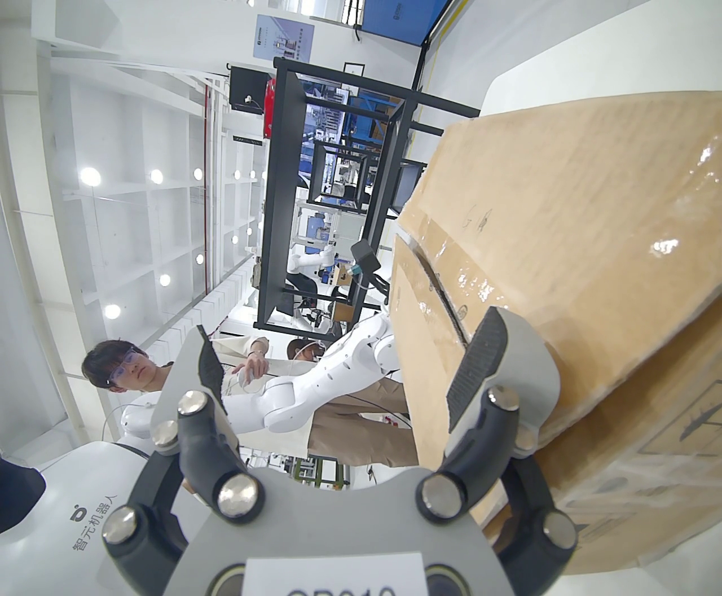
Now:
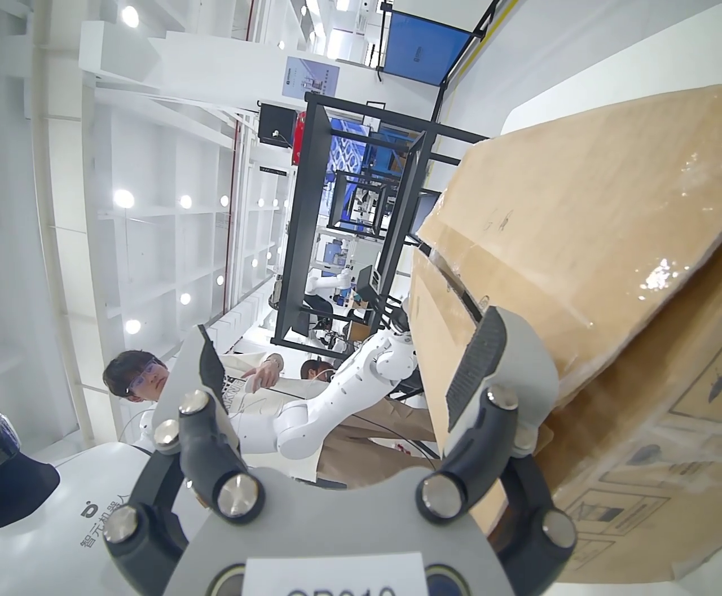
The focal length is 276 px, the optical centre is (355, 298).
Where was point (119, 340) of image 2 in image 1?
[99, 326]
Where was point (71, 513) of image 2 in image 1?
[61, 517]
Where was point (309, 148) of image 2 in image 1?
[282, 119]
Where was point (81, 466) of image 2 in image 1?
[67, 468]
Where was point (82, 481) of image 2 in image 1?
[68, 485]
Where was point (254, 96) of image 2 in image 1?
[222, 59]
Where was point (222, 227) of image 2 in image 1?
[197, 202]
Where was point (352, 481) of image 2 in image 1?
[342, 455]
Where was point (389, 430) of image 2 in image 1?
[376, 405]
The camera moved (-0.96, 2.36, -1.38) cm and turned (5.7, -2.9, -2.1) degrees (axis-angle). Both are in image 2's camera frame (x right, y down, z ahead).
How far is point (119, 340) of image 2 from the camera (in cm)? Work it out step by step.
Match in image 1: (99, 326)
Lens distortion: too large to triangulate
Estimated depth ≈ 415.4 cm
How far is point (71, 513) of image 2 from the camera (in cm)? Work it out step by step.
Match in image 1: (61, 517)
Lens distortion: too large to triangulate
Estimated depth ≈ 32.2 cm
